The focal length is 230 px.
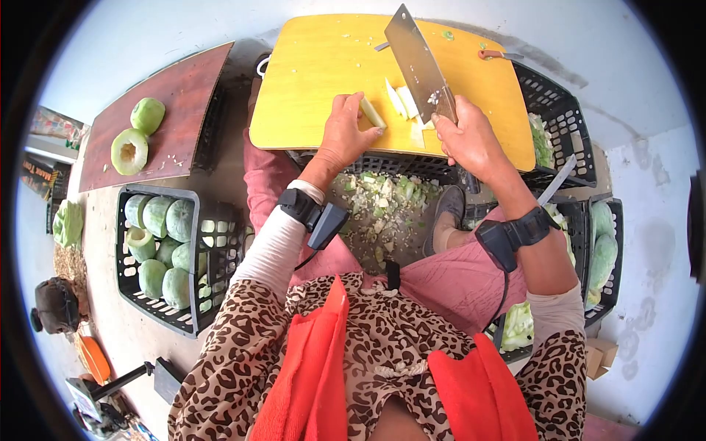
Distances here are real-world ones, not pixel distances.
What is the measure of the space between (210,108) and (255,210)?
454mm

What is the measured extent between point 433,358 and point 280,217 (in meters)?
0.245

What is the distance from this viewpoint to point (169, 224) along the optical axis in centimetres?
47.3

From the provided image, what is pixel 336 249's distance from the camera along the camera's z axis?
49.0 cm

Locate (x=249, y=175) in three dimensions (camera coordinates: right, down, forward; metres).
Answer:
(-0.268, -0.124, 0.487)

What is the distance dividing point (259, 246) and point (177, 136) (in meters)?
0.405

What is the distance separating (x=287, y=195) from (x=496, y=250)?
0.894 feet

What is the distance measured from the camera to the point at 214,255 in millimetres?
507

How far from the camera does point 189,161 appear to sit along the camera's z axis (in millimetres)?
372

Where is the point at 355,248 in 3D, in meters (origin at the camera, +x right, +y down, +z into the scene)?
(-0.017, 0.064, 0.669)

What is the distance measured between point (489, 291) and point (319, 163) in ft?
1.037

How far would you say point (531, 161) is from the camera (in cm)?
37.6

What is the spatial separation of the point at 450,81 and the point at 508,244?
35.6 cm

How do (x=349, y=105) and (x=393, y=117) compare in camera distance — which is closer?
(x=349, y=105)

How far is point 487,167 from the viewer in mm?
211

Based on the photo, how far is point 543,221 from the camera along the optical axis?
0.636ft

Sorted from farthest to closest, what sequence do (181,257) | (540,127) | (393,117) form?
1. (540,127)
2. (181,257)
3. (393,117)

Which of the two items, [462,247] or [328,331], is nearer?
[328,331]

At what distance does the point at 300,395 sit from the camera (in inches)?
4.68

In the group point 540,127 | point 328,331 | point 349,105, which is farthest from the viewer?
point 540,127

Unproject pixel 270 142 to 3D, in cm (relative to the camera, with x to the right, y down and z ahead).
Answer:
(-16.6, -15.6, 37.0)

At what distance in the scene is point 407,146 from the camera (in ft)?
1.214

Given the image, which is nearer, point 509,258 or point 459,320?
point 509,258
